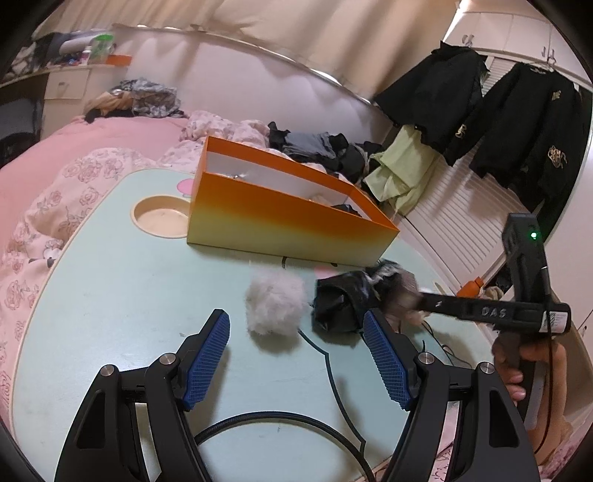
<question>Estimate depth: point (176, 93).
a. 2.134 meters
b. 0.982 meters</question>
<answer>b</answer>
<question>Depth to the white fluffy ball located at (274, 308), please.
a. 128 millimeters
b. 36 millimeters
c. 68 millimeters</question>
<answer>a</answer>
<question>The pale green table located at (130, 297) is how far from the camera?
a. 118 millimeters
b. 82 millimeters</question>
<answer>a</answer>
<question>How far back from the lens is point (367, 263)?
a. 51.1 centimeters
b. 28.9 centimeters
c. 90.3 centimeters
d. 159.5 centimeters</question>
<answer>b</answer>
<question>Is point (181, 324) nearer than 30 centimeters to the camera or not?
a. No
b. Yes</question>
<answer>b</answer>
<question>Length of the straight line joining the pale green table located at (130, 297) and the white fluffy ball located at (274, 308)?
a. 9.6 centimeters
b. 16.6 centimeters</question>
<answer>a</answer>
